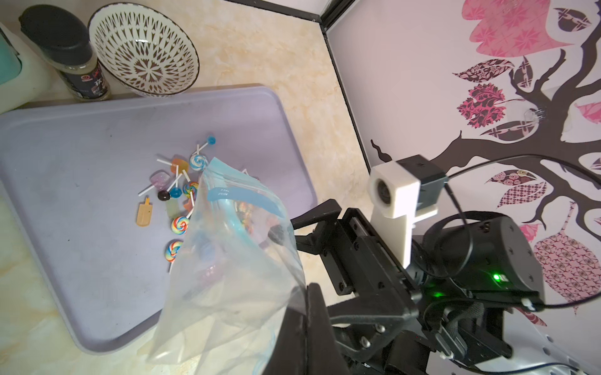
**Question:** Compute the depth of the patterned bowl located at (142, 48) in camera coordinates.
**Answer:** 29.6 cm

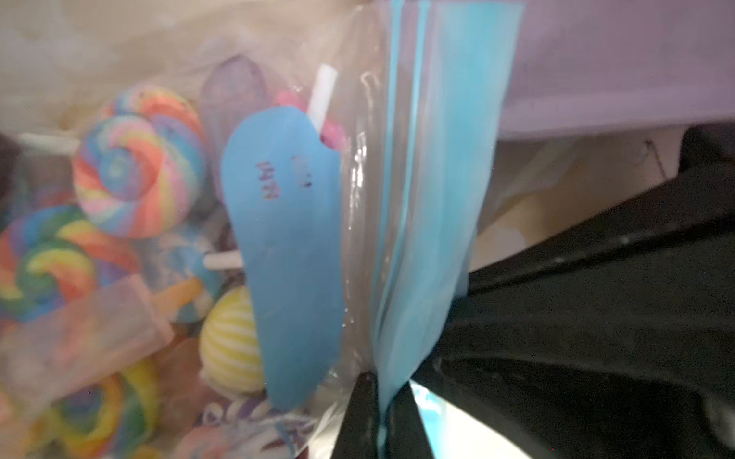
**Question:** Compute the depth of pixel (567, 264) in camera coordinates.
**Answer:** 6.7 cm

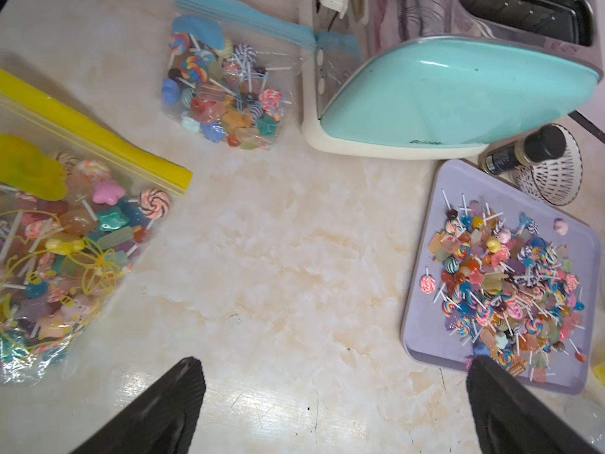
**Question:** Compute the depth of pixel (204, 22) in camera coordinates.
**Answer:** 29.7 cm

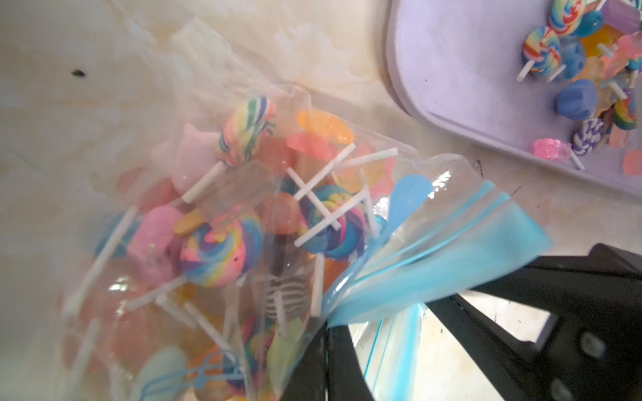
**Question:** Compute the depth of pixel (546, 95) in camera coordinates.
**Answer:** 15.0 cm

